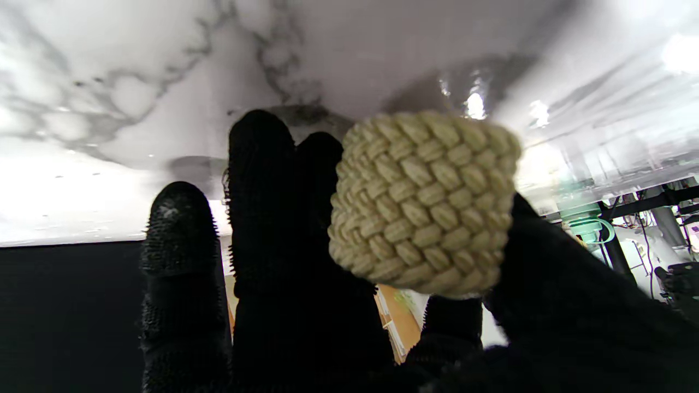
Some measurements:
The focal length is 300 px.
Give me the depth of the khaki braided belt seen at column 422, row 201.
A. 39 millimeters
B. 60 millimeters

B.

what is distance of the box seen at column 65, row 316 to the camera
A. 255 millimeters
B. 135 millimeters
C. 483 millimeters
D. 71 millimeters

B.

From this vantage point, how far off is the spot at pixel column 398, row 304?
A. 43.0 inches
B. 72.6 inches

A.

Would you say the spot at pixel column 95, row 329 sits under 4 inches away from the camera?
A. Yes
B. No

B.

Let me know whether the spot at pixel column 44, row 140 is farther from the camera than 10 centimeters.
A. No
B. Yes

A.

